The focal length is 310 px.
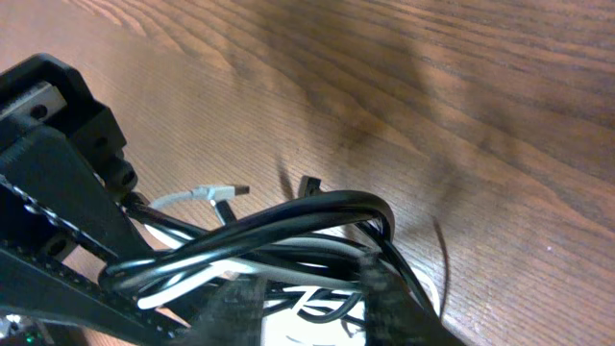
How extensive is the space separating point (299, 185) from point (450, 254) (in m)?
0.116

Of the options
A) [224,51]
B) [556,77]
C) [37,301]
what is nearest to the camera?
[37,301]

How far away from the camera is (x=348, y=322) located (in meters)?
0.220

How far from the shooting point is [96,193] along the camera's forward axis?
3.77 inches

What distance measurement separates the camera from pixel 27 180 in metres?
0.088

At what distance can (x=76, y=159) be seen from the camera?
0.096 metres

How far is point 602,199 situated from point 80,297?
230 mm

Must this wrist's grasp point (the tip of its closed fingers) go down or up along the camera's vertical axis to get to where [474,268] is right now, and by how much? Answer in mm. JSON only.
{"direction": "down", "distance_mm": 23}

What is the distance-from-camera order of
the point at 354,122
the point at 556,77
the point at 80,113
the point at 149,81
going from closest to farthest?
1. the point at 80,113
2. the point at 556,77
3. the point at 354,122
4. the point at 149,81

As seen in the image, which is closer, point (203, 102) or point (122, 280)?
point (122, 280)

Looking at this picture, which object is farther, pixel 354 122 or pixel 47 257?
pixel 354 122

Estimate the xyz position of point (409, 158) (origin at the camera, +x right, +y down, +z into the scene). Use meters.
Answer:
(0.071, -0.009, 0.209)

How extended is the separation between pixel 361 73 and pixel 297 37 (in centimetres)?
7.0

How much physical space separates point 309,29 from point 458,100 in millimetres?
132

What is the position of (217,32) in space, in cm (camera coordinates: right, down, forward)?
(-8.6, -13.8, 30.7)

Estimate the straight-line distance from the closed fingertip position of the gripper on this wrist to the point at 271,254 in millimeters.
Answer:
17

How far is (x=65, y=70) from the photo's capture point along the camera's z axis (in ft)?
0.363

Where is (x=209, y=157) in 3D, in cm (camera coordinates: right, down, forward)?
(-9.2, -1.4, 30.0)

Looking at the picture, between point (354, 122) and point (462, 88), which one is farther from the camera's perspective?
point (354, 122)

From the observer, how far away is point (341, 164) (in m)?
0.233

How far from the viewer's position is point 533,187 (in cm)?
17.5

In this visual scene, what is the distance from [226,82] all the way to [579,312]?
30.2 cm

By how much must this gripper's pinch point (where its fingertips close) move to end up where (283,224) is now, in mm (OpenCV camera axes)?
(-6, -18, 3)

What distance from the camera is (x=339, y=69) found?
0.785 ft

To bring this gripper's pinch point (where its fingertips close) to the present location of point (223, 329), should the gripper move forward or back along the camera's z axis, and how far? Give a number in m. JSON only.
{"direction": "back", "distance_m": 0.039}

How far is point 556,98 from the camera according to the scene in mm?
173
